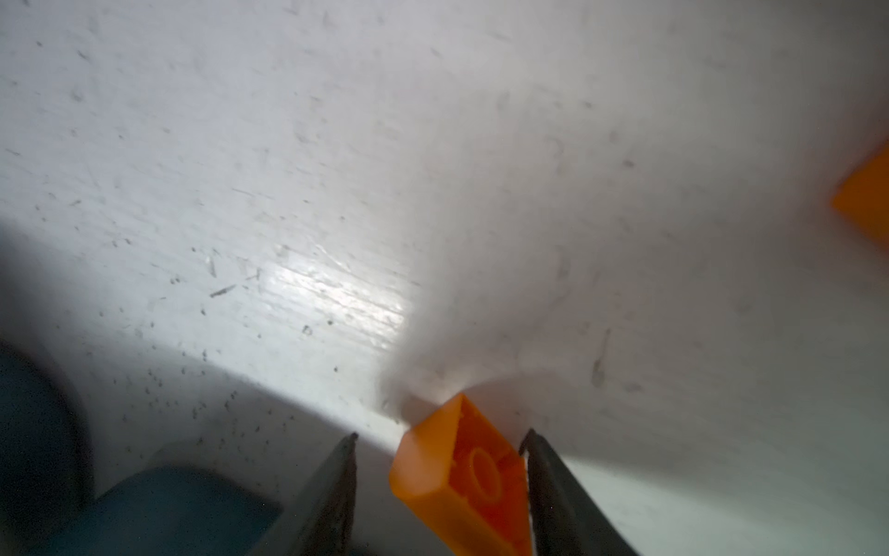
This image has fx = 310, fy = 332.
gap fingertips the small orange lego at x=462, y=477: 1.7 cm.
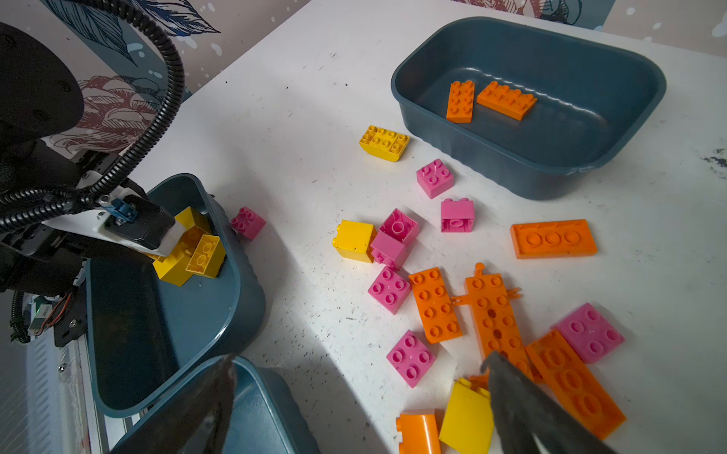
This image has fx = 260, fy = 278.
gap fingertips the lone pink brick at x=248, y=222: 29.1 cm.
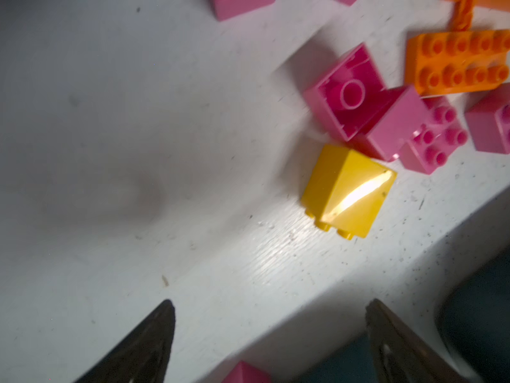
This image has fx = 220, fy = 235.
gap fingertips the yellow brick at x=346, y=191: 6.6 cm.
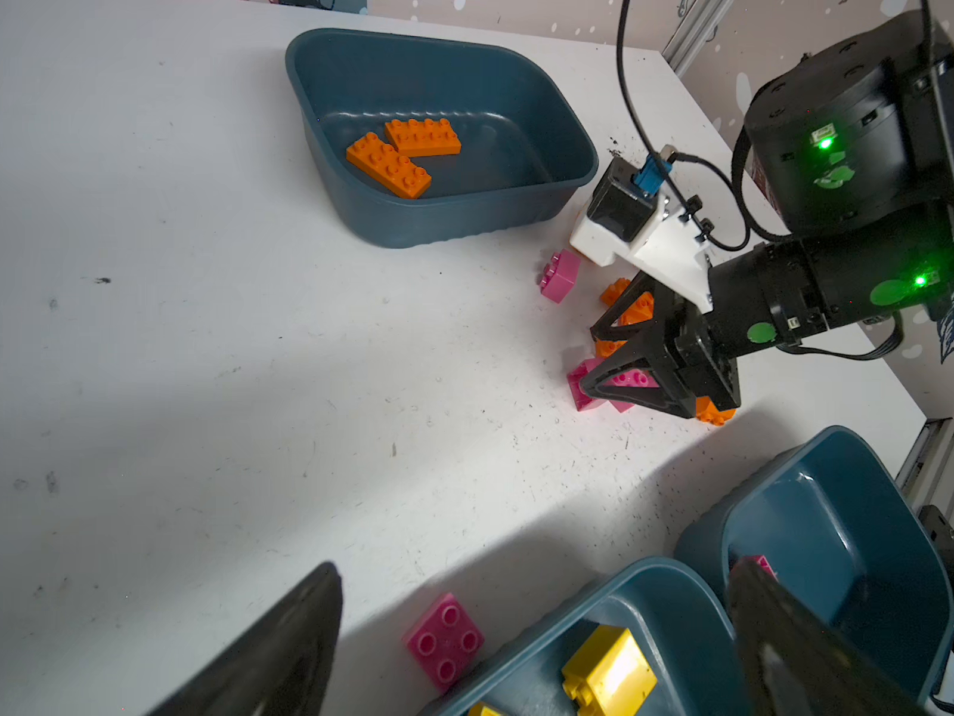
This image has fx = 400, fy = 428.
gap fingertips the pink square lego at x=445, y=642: 16.3 cm.
